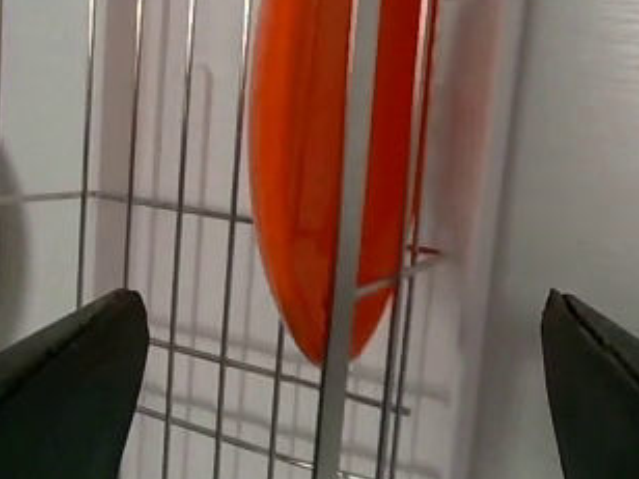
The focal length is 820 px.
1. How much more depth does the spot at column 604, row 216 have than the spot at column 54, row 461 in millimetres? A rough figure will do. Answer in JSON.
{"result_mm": 183}
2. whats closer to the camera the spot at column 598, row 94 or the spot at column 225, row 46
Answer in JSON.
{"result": "spot at column 598, row 94"}
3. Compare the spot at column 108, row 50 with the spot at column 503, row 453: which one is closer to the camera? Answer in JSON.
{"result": "spot at column 503, row 453"}
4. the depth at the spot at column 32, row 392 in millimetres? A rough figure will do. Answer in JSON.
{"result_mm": 101}
